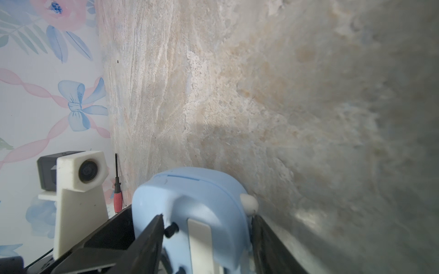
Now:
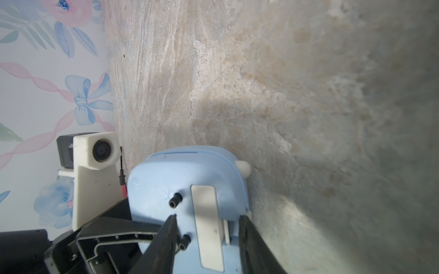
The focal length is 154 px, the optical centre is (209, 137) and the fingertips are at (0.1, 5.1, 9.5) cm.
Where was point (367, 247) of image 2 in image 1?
out of view
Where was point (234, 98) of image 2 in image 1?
[230, 116]
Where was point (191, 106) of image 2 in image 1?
[185, 119]
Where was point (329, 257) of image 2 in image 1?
out of view
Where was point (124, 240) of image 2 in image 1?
out of view
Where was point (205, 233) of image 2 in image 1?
[201, 270]
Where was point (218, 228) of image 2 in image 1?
[213, 272]
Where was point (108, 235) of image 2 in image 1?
[89, 270]
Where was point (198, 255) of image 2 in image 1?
out of view
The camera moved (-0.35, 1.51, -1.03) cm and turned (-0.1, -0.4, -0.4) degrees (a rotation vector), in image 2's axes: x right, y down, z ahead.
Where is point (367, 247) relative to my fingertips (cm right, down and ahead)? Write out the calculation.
Same point in image 1: out of view, so can't triangulate
Depth by eye ~ 7.7 cm
Right of the camera ~ 7.9 cm
Down from the camera ~ 5.2 cm
Offset = (right, down, depth) - fingertips = (7.9, 5.2, 7.7) - (0.1, 5.1, 9.5) = (7.8, 0.1, -1.8) cm
Would closing now pinch that exact spot? no
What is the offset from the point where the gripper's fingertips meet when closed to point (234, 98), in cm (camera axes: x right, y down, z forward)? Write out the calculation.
Same point in image 1: (230, 116)
Lens distortion: small, but non-square pixels can throw off triangulation
Depth by eye ~ 12.8 cm
Right of the camera ~ 2.1 cm
Down from the camera ~ -3.0 cm
Offset = (right, down, depth) - fingertips = (2.1, -3.0, 12.8) - (0.1, 5.1, 9.5) = (2.0, -8.1, 3.3) cm
Would closing now pinch that exact spot? no
